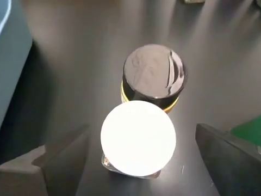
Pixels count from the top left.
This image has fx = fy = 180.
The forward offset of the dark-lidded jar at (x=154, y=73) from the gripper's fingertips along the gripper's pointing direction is 0.017 m.
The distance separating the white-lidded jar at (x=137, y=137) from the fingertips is 0.011 m.
